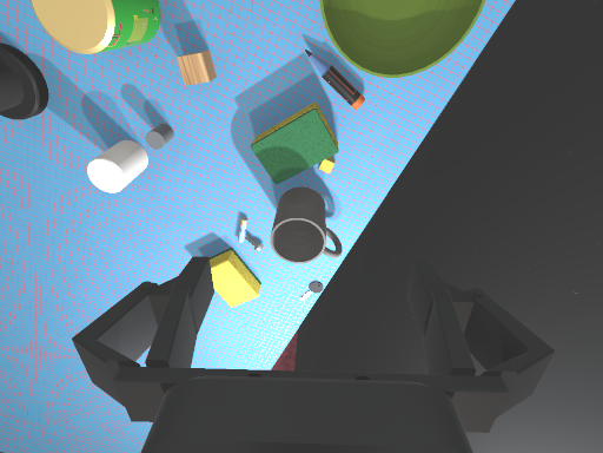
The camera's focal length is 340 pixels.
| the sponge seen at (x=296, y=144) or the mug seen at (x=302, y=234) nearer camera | the sponge |
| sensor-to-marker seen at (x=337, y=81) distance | 402 millimeters |
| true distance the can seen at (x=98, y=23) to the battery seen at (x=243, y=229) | 311 millimeters |
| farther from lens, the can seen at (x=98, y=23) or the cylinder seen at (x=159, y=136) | the cylinder |
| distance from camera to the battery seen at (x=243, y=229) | 534 millimeters |
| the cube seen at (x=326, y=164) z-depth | 460 millimeters |
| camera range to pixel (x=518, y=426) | 552 millimeters |
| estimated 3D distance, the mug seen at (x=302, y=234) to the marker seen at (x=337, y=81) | 223 millimeters |
